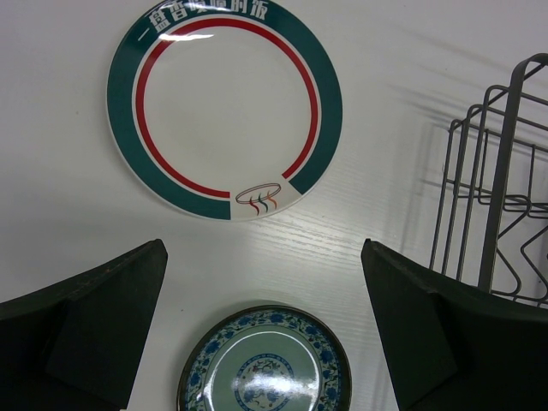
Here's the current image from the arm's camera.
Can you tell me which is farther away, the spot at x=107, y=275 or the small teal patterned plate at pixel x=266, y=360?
That would be the small teal patterned plate at pixel x=266, y=360.
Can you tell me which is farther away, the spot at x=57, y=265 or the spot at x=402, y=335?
That would be the spot at x=57, y=265.
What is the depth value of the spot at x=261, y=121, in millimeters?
It's roughly 304 millimetres from the lens.
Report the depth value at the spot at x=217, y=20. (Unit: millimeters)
Its depth is about 296 millimetres.
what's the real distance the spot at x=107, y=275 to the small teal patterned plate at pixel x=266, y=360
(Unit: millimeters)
I get 229 millimetres.
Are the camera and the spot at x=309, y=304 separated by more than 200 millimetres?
yes
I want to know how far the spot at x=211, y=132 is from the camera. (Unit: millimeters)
Approximately 294 millimetres.
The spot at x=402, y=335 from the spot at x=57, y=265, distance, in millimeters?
~267 millimetres
